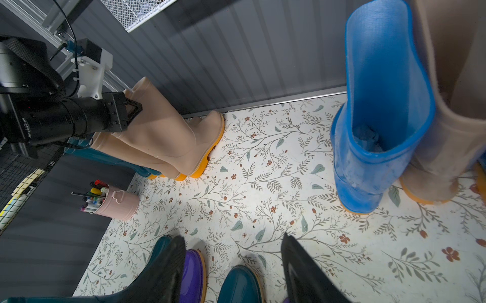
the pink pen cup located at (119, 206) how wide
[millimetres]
105 mm
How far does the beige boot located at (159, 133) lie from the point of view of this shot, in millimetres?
406 mm
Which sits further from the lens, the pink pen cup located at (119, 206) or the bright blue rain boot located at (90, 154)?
the pink pen cup
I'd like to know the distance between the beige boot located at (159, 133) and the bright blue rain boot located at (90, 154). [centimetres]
24.1 cm
